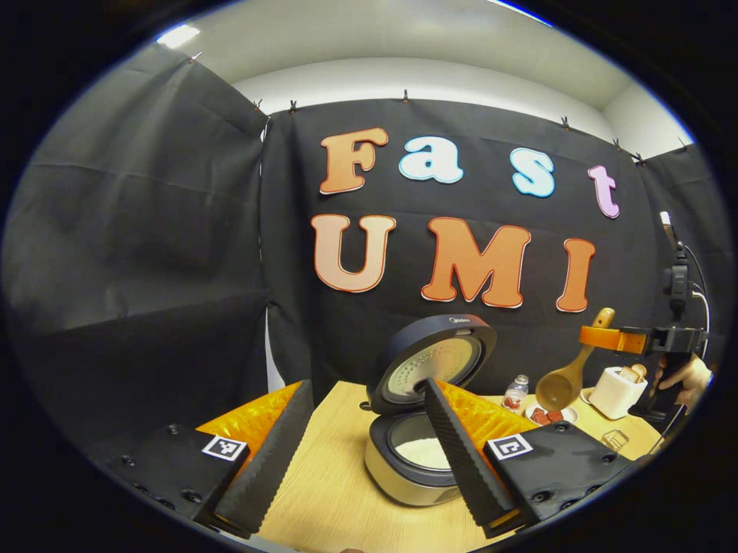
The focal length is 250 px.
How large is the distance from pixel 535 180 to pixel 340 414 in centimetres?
112.9

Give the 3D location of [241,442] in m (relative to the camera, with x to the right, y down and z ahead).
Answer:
(-0.049, 0.073, 0.064)

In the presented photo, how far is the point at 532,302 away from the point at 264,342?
1.07 m

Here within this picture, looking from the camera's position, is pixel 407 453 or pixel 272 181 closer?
pixel 407 453

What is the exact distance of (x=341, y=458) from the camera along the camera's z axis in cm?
42.3

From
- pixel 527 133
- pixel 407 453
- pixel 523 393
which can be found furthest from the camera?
pixel 527 133

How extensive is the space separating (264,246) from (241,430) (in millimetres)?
962

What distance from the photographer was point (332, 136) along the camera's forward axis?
85.4cm

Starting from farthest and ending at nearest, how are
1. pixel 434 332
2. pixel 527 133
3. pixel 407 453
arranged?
pixel 527 133 > pixel 407 453 > pixel 434 332

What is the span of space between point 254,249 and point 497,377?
1.11 m

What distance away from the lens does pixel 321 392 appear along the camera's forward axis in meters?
1.01

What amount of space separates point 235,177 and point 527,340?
1.29m

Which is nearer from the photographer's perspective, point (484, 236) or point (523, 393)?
point (523, 393)

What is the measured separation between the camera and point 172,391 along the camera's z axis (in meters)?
0.47

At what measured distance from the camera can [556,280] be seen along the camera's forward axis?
0.70 metres

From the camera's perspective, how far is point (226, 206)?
0.74m

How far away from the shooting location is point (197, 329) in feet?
1.98

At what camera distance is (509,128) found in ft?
2.31

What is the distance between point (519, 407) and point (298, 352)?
2.909ft

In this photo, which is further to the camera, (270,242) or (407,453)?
(270,242)

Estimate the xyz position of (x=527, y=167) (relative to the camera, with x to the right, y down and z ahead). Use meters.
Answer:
(0.603, -0.469, 0.701)

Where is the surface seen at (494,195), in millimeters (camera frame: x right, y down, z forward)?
(442, -323, 739)

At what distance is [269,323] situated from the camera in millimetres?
973
